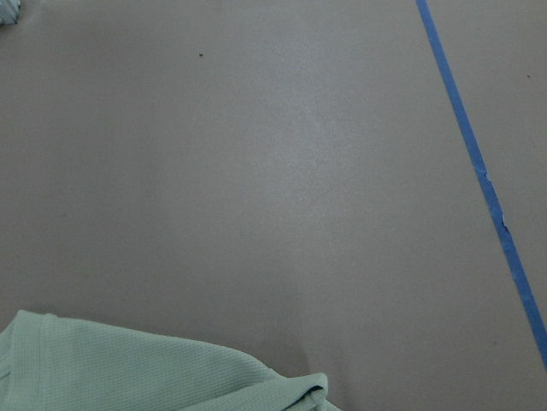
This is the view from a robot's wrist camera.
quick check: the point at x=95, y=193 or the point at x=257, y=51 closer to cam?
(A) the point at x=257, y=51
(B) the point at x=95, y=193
B
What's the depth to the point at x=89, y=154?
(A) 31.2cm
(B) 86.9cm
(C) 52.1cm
A
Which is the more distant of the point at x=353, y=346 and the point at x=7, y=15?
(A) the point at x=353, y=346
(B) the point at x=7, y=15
B
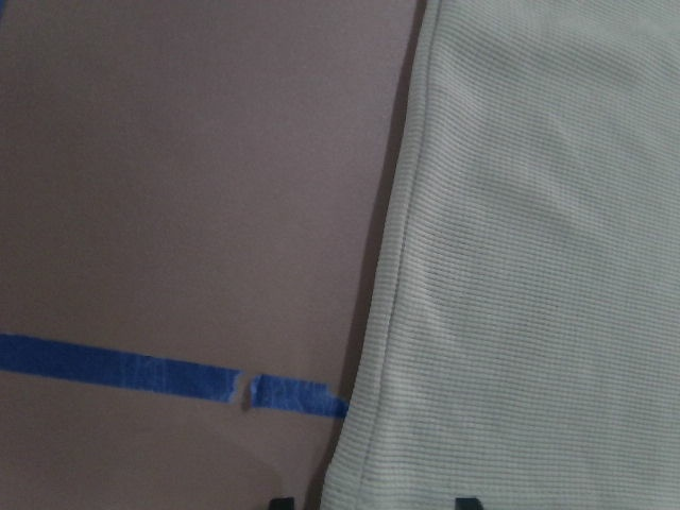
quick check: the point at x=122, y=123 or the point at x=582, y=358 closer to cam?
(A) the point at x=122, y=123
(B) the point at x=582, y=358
A
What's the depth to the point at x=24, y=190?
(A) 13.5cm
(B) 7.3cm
A
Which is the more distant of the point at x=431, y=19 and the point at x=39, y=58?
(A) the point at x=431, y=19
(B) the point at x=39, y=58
A
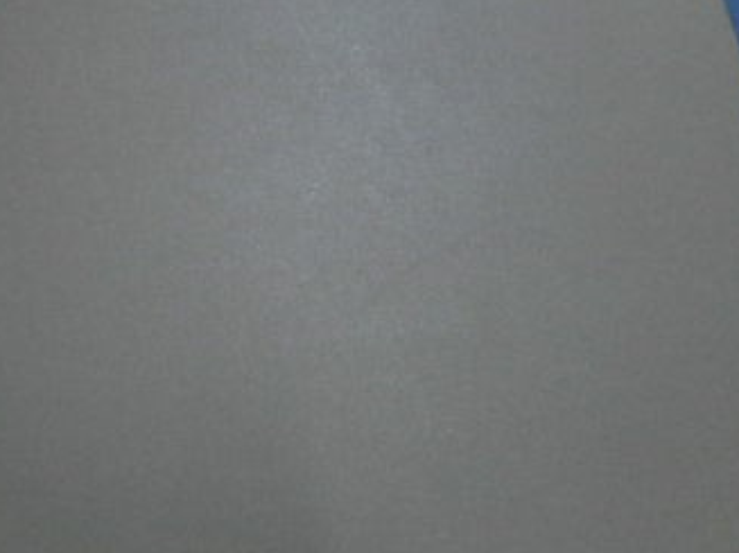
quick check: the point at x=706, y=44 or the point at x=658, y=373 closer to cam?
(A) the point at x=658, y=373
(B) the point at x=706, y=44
A
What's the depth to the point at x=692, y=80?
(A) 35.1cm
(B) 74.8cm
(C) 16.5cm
A
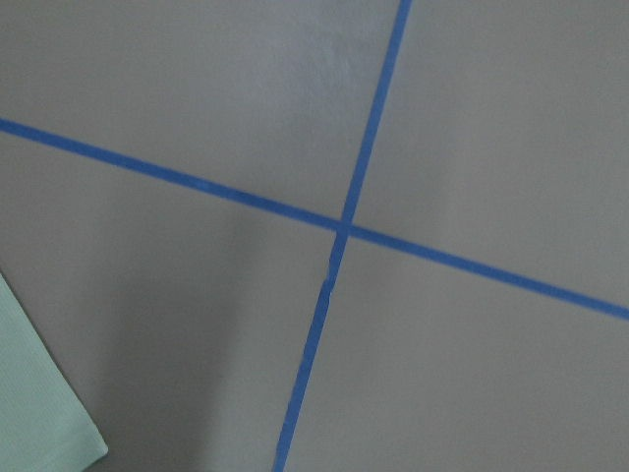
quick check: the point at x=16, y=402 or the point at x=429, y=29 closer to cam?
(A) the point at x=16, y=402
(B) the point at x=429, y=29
A
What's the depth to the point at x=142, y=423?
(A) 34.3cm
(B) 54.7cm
A
